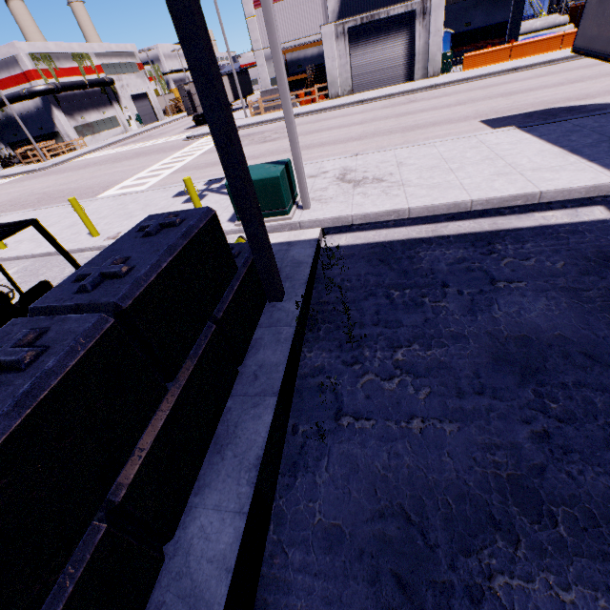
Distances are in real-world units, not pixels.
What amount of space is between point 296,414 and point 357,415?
824mm

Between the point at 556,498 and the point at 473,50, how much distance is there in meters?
39.5

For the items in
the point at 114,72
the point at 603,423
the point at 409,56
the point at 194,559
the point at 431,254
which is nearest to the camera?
the point at 194,559

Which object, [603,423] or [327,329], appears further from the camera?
[327,329]

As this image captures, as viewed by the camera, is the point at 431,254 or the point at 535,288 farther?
the point at 431,254

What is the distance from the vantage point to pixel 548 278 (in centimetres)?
501

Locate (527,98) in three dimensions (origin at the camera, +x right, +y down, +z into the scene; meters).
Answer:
(9.96, -9.24, 13.66)

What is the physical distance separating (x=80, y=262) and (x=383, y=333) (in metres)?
8.32

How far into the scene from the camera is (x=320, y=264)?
6.64m

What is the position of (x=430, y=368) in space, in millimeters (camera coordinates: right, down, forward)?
(1750, 885, 4258)

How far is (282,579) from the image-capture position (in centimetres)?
293

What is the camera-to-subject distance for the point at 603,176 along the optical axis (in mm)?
6008

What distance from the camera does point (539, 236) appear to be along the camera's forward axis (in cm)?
582

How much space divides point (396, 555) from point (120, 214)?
1215 centimetres

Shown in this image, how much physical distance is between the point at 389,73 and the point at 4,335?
31427mm

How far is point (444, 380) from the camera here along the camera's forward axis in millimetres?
4078

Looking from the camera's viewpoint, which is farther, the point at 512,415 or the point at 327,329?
the point at 327,329

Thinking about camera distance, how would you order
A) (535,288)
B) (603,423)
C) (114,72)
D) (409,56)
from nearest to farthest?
1. (603,423)
2. (535,288)
3. (409,56)
4. (114,72)

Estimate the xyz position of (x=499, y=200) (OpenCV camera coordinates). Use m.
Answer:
(4.02, -2.15, 6.30)

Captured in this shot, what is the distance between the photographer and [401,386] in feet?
13.6

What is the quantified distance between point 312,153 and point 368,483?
1329 centimetres

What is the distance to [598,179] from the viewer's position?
596 centimetres

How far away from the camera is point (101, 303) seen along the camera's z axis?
2.36 m
